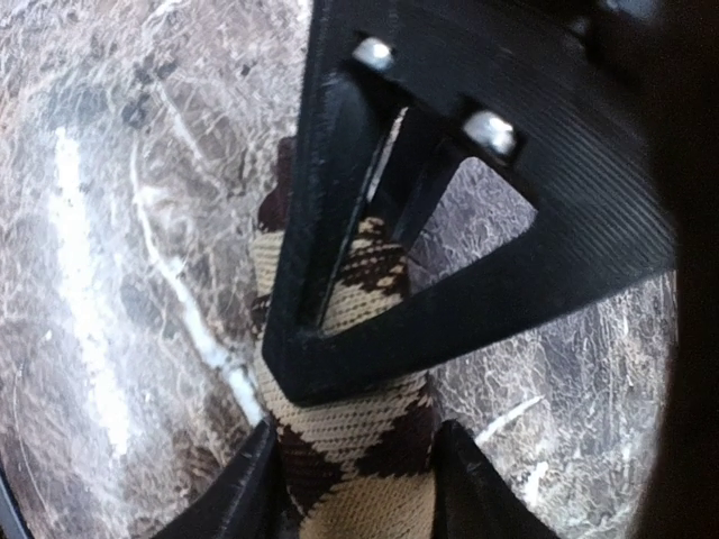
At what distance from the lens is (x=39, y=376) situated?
0.073 m

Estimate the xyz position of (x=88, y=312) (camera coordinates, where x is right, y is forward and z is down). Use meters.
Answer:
(-0.064, 0.080, 0.010)

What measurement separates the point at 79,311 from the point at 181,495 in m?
0.055

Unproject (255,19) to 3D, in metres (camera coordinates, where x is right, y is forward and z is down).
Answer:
(-0.029, 0.100, -0.078)

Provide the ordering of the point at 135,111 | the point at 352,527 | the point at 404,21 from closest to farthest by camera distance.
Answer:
the point at 404,21
the point at 352,527
the point at 135,111

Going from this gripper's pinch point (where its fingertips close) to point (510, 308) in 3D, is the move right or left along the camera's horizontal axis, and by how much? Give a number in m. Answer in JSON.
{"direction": "right", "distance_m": 0.016}

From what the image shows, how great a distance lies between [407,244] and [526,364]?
8.4cm

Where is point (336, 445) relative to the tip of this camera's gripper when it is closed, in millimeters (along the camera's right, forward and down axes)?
(-3, -14, 2)

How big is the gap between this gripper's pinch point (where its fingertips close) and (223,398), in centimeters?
3.5

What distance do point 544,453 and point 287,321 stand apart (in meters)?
0.128

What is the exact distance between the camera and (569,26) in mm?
26

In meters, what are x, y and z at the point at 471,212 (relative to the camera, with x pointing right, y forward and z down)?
(0.041, 0.122, -0.019)

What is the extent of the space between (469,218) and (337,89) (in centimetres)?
8.4

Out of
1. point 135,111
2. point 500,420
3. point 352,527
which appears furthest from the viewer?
point 500,420

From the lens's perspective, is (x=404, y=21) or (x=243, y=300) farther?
(x=243, y=300)

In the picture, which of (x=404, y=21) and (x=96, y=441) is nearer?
(x=404, y=21)

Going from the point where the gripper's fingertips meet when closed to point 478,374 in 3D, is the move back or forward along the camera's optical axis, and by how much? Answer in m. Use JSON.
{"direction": "forward", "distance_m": 0.038}

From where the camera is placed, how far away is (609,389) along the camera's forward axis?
0.148m

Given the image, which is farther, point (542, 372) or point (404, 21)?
point (542, 372)

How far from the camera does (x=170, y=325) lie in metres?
0.088

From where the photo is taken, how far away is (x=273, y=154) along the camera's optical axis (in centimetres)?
10.0

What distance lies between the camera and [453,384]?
0.378ft

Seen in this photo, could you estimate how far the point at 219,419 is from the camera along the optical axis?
0.295 ft

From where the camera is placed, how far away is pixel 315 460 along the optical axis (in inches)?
2.67

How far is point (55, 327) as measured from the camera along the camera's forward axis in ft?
0.251

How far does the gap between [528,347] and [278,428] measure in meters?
0.097

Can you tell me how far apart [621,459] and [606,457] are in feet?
0.068
